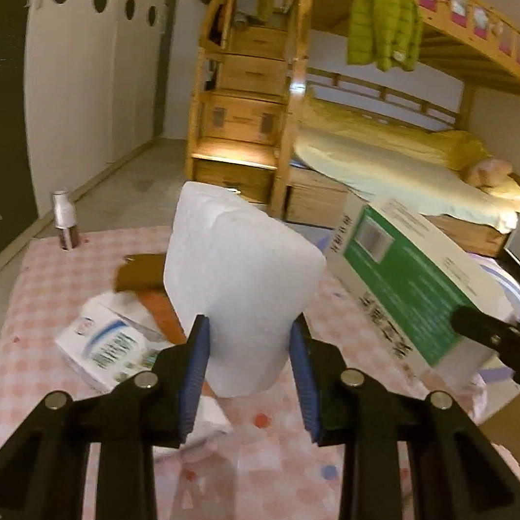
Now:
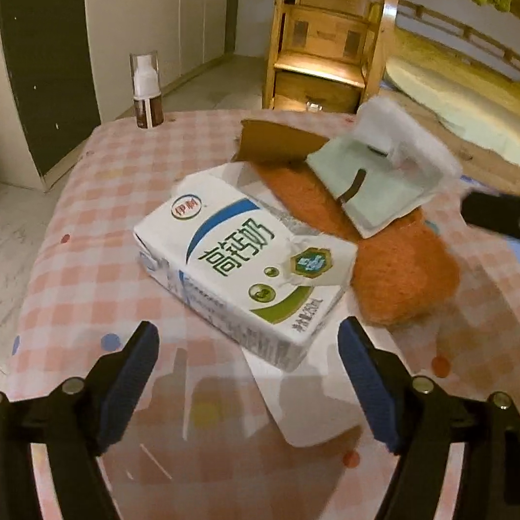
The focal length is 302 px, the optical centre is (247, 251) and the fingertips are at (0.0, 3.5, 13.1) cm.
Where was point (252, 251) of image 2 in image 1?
[121, 353]
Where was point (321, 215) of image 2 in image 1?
[171, 324]
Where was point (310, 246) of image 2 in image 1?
[154, 349]
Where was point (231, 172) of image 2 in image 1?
[119, 295]
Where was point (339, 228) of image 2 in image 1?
[178, 334]
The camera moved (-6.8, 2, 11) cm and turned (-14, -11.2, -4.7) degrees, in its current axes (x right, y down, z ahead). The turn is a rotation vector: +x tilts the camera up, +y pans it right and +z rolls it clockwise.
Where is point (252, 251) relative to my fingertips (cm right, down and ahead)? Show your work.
Same point in image 1: (121, 353)
Lens distortion: too large to triangulate
Depth by eye ≈ 15.1 cm
Right of the camera = (x − centre x) × depth / focal length = (252 − 247) × 15.1 / 302 = 0.2 cm
Down from the camera = (y − centre y) × depth / focal length = (251 − 251) × 15.1 / 302 = 0.0 cm
From the fingertips = (right, down, depth) − fingertips = (0.2, 0.0, 15.1) − (0.0, 3.5, 13.1) = (0.2, -3.5, 2.0) cm
Would closing now pinch that exact spot? no
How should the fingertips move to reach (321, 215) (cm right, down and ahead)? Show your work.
Same point in image 1: (171, 324)
Lens distortion: small
With the camera's turn undone = (171, 324) rotated by (14, 11.2, 4.7) degrees = (230, 244)
Disparity in x = 230 − 321 = -91 px
Pixels from centre = 230 − 247 = -17 px
Depth = (focal length × move right − pixels from centre × move ahead) / disparity = (302 × (-6.8) − (-17) × 11) / (-91) = (-2053.6 − (-187)) / (-91) = -1866.6 / (-91) = 20.5 cm
Right of the camera = (x − centre x) × depth / focal length = (321 − 247) × 20.5 / 302 = 5.0 cm
Down from the camera = (y − centre y) × depth / focal length = (215 − 251) × 20.5 / 302 = -2.4 cm
From the fingertips = (right, down, depth) − fingertips = (5.0, -2.4, 20.5) − (0.0, 3.5, 13.1) = (5.0, -5.9, 7.4) cm
Would closing now pinch that exact spot? no
